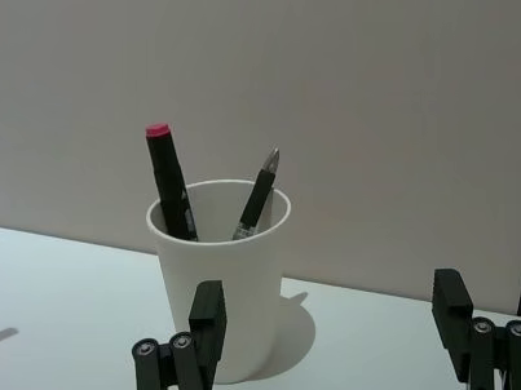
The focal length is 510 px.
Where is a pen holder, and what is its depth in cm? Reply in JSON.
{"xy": [247, 264], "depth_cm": 29.6}
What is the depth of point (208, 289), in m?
0.157
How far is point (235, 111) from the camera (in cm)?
40.4
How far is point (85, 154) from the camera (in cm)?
46.0
